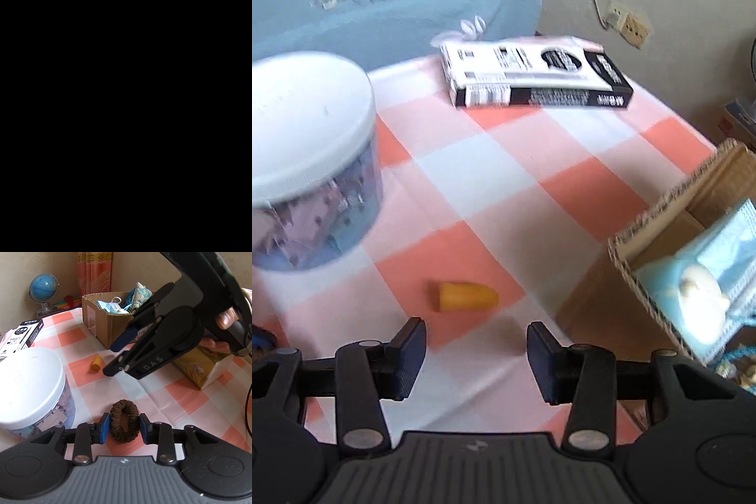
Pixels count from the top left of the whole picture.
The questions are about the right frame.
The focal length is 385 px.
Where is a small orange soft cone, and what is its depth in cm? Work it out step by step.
Pixel: (465, 296)
Edge pixels: (439, 297), (497, 294)
Span in pixels = √((497 - 439)² + (297 - 294)²) = 58 px
True span ≈ 2.9 cm
Depth = focal length × true span / span in pixels = 385 × 2.9 / 58 = 19.2 cm
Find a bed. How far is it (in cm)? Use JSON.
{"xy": [285, 6], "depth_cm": 52.2}
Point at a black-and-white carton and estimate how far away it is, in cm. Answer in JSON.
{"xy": [537, 81], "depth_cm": 27.0}
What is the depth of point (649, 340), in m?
0.124
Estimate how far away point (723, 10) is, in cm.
74.4
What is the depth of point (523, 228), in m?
0.215
